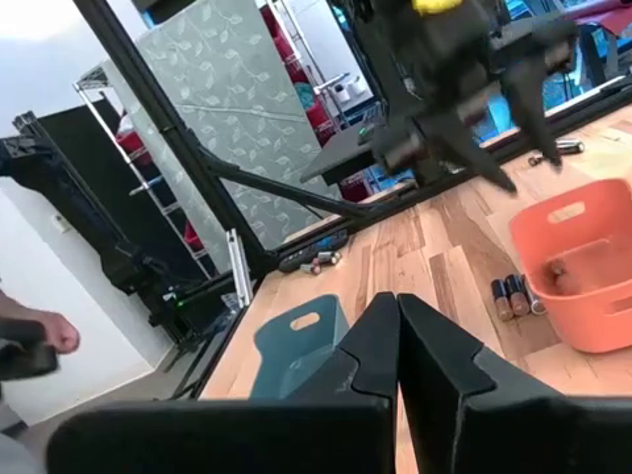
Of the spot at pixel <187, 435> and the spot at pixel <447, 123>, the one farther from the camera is the spot at pixel <447, 123>.
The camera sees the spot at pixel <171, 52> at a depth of 82.7 inches.
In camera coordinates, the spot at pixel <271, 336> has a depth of 18.4 inches.
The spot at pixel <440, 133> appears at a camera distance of 12.5 inches.
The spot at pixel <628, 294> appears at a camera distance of 9.3 inches.
